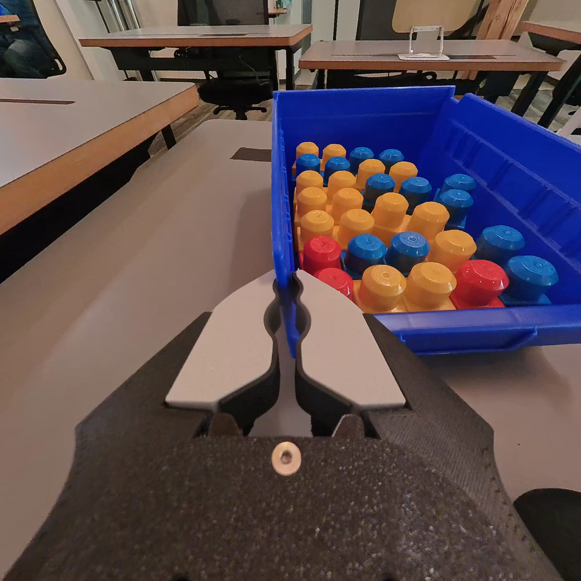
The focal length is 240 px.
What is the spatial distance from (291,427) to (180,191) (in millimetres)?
336

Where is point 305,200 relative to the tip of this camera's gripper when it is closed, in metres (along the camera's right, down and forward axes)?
(0.014, -0.071, 0.073)

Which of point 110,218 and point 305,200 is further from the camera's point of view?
point 110,218

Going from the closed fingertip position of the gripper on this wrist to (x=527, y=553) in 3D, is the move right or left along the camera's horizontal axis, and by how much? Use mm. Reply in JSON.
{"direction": "right", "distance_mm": 41}

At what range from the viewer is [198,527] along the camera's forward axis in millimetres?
40

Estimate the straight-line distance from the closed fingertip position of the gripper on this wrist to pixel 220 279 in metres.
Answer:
0.113

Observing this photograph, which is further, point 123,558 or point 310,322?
point 310,322

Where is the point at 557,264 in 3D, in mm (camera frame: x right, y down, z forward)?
(194, -19, 176)

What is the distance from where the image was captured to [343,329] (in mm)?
87

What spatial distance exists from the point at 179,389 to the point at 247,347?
0.022 metres

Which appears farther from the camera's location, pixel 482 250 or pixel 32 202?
pixel 32 202

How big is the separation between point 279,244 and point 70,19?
542.9cm

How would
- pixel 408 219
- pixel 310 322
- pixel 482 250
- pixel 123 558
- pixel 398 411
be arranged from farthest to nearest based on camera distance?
1. pixel 408 219
2. pixel 482 250
3. pixel 310 322
4. pixel 398 411
5. pixel 123 558

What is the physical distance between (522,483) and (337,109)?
1.184 ft

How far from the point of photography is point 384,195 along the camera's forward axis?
21.4 cm

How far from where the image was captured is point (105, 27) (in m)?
3.452

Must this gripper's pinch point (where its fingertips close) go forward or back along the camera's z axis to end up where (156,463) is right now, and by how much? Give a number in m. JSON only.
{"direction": "back", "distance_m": 0.096}

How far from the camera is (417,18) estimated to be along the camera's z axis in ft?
3.845

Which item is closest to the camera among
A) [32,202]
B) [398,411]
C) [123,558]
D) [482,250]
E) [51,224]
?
[123,558]

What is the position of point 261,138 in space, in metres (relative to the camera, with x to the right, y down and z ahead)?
(-0.055, -0.291, 0.468)

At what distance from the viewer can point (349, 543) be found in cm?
3.9

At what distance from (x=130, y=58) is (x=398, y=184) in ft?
6.631

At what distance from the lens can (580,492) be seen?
126 mm

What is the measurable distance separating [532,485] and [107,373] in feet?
0.893

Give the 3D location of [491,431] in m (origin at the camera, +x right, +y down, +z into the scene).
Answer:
(0.117, 0.082, 0.142)

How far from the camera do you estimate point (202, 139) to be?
47.0cm

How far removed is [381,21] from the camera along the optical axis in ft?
5.716
